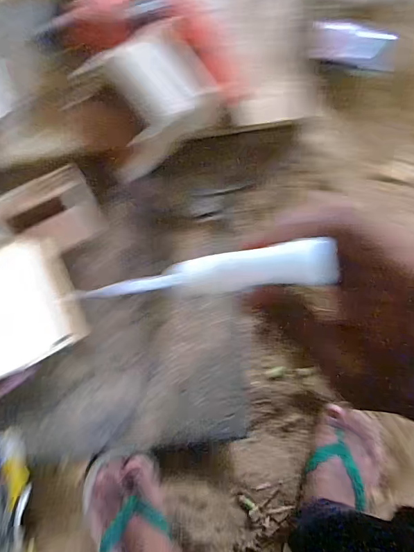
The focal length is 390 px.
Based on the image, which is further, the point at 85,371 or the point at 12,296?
the point at 85,371

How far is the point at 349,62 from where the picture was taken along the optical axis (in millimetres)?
557

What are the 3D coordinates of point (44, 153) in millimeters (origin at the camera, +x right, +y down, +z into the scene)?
(-207, -155, 499)

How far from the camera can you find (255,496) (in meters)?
0.57

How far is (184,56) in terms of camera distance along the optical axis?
0.45 m

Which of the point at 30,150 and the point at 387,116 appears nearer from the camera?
the point at 30,150

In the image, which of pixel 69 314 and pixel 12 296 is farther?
pixel 69 314

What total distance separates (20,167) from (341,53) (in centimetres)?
47.0

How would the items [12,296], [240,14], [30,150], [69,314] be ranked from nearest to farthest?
[12,296]
[69,314]
[30,150]
[240,14]

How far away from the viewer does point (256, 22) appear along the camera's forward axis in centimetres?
55.9

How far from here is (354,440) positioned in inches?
21.87

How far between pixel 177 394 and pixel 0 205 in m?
0.32

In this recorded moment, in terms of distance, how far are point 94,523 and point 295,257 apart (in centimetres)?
54.9

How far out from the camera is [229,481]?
0.56 metres

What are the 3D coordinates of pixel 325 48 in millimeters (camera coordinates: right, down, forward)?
(170, -327, 554)

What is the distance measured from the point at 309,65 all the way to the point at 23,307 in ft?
1.66

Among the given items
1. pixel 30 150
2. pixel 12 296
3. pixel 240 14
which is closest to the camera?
pixel 12 296

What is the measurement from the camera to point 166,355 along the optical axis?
1.766 ft

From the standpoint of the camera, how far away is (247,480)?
0.57 metres

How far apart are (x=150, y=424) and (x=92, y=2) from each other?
54.7 cm

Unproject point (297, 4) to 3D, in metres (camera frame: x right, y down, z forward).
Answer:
(0.132, -0.393, 0.561)

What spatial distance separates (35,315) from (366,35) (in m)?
0.58

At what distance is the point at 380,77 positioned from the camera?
1.845 feet
